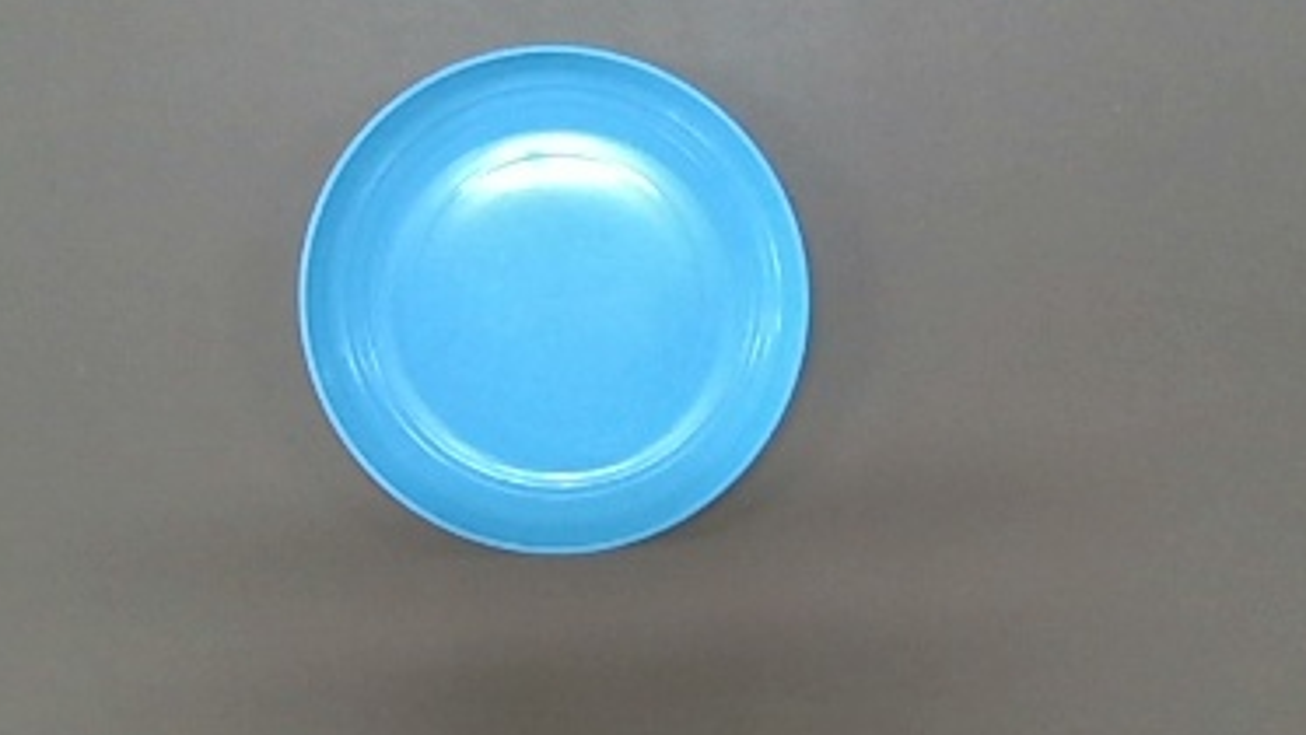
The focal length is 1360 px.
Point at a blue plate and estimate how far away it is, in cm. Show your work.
Pixel: (558, 281)
Opposite edges: (302, 299), (807, 299)
Span in the image = 807 - 302 = 505 px
Physical span: about 19.6 cm
Depth = focal length * physical span / span in the image = 1360 * 19.6 / 505 = 52.8 cm
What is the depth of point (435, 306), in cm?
54.6
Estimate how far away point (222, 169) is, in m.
0.55
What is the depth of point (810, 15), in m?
0.54
